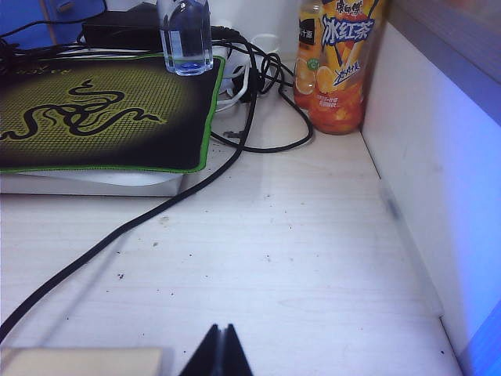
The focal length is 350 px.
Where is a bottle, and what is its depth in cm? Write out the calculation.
Pixel: (185, 19)
Opposite edges: (161, 38), (209, 35)
Span in the image = sqrt((209 - 161)^2 + (38 - 35)^2) = 48 px
Physical span: about 5.3 cm
Depth = focal length * physical span / span in the image = 350 * 5.3 / 48 = 38.6 cm
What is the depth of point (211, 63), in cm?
42.4
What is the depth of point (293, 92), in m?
0.50
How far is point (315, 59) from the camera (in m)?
0.43
